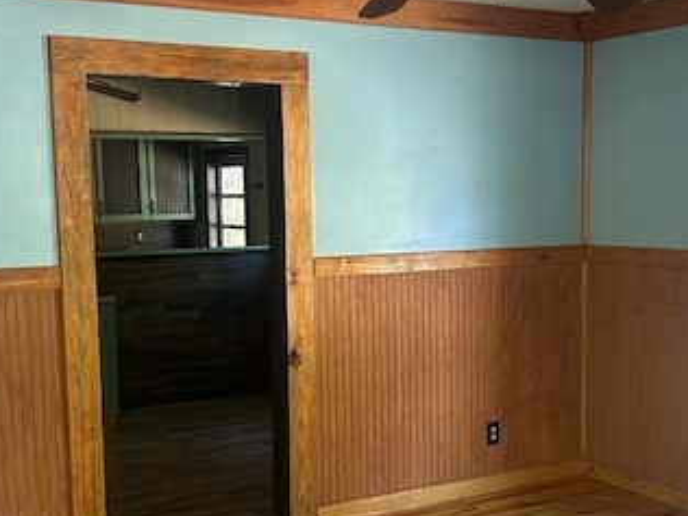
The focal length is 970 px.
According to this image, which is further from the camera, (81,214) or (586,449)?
(586,449)

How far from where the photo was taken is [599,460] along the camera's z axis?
4.98m

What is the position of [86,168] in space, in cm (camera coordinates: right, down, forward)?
(-99, -34, 382)

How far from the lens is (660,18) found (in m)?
4.55

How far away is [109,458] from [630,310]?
9.94ft

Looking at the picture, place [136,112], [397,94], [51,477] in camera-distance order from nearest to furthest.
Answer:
[51,477], [397,94], [136,112]

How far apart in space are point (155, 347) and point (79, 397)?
131 inches

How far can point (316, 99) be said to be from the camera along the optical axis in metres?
4.28

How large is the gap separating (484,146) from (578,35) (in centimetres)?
80

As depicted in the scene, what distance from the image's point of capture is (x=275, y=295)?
4.32m

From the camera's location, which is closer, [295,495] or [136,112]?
[295,495]

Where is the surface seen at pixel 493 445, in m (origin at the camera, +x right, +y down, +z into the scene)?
(0.75, 0.94, 4.79)

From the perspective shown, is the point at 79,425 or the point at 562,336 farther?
the point at 562,336

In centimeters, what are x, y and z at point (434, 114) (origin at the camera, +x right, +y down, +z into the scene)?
(42, -67, 458)

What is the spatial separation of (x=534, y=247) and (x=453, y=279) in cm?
51

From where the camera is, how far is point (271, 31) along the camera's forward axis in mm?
4164

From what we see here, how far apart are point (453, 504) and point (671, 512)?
1.02 m

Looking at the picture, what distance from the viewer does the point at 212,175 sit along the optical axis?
8.02 metres

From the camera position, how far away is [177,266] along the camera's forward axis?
7214 mm

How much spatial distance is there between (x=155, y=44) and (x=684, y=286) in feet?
8.47

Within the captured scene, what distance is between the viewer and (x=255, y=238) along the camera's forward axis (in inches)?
311

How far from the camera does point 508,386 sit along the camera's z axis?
4.82 metres

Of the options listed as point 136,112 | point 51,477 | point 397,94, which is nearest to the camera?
point 51,477
